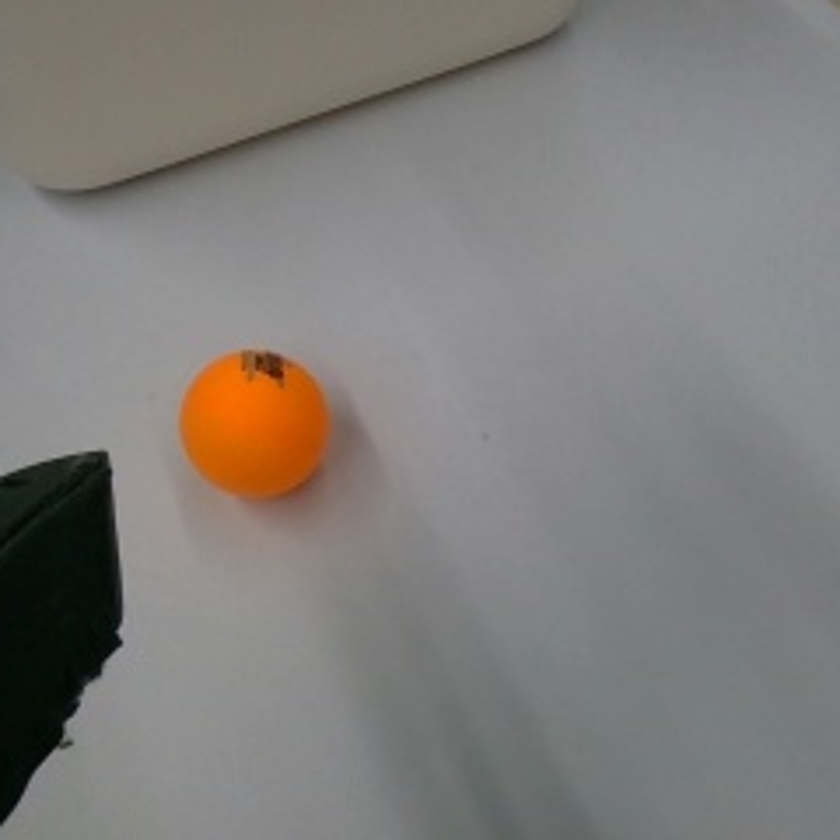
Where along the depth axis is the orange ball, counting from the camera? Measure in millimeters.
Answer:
Roughly 193 mm
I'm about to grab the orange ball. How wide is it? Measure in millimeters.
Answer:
Roughly 37 mm
